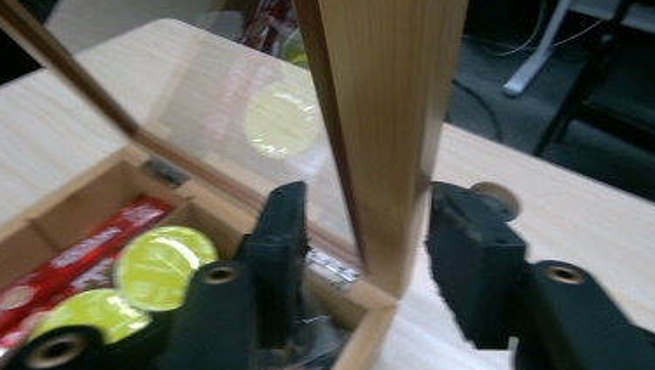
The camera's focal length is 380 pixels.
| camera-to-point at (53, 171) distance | 0.368 metres |
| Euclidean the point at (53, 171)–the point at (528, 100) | 1.628 metres |
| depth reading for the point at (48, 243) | 0.255 metres |
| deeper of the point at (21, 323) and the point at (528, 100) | the point at (528, 100) |
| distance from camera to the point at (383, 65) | 0.060 metres |
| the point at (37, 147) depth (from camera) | 0.392 metres |
